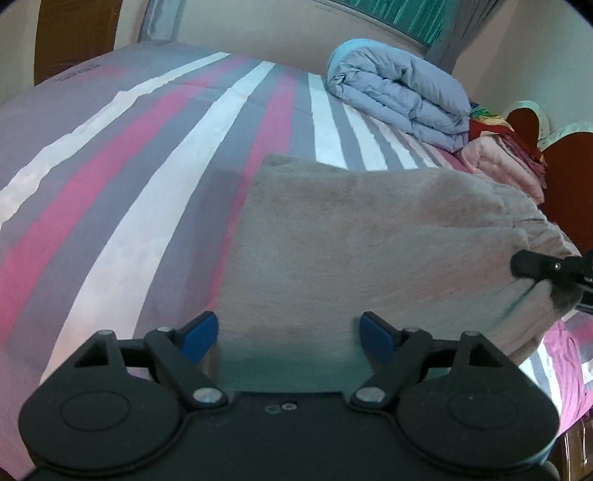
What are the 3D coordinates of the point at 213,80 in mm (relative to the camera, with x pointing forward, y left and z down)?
(575, 198, -440)

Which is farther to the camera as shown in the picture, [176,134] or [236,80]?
[236,80]

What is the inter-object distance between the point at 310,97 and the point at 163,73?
41.0 centimetres

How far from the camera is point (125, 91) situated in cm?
41.6

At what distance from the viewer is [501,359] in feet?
0.230

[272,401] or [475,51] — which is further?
[475,51]

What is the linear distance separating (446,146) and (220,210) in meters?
0.933

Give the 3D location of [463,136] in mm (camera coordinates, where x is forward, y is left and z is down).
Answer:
(826, -646, -446)

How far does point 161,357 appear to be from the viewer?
0.076 m

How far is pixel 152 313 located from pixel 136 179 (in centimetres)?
17.0

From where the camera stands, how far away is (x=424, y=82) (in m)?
0.695

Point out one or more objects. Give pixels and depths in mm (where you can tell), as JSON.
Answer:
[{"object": "folded blue quilt", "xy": [400, 88], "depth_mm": 738}, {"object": "striped bed", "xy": [148, 177], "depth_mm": 274}, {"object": "pants", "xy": [371, 236]}]

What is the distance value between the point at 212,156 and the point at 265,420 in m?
0.345

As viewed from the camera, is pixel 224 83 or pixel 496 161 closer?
pixel 224 83

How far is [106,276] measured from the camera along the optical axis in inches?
7.14

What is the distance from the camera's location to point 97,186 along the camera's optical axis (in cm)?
23.9

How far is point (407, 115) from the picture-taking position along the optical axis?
792 mm

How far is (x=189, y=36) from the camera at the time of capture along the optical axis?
1.162 metres
